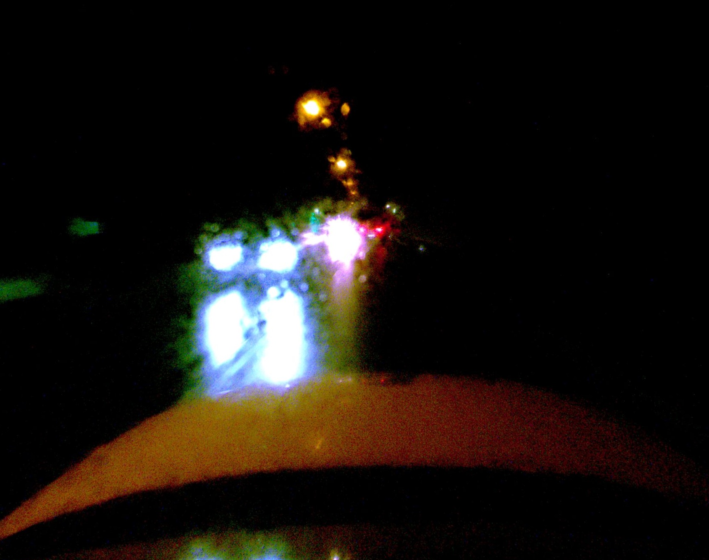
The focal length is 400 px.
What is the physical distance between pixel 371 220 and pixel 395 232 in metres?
1.89

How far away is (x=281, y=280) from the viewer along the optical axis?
12828mm

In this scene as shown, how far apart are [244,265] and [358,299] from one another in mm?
5639

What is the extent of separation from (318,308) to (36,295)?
5.37 m

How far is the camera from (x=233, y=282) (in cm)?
1276

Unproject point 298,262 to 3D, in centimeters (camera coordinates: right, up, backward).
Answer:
(-182, 58, -1311)

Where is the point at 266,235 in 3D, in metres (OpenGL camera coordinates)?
(-2.75, 1.39, -12.73)

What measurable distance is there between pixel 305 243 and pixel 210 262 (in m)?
4.66

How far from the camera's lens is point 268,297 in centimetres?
1284

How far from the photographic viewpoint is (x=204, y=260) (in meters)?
15.5

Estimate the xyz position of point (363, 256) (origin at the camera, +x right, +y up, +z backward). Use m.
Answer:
(0.64, 1.70, -28.99)

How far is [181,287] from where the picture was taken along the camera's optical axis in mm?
10552

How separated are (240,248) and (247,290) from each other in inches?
51.3

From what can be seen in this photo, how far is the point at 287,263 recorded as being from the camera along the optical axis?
1307cm

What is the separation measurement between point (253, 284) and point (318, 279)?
2.80 m

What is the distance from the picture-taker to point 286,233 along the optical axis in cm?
1286

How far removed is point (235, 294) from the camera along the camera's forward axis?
1251 centimetres

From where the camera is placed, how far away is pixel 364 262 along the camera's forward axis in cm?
2902
